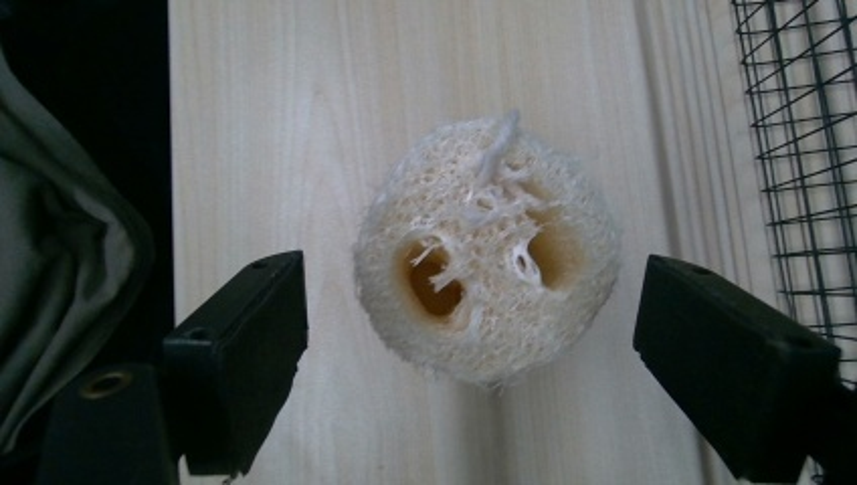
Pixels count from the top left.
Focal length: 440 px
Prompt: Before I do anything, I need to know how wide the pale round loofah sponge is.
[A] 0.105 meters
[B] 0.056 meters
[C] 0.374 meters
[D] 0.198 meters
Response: B

